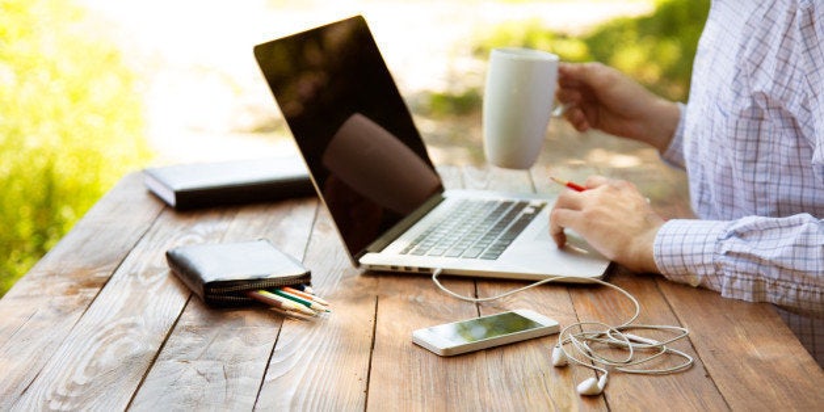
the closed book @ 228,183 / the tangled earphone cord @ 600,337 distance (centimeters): 52.5
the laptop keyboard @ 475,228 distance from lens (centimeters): 150.9
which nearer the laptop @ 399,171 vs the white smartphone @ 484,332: white smartphone
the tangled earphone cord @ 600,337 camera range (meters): 1.252
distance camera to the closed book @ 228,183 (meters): 1.621
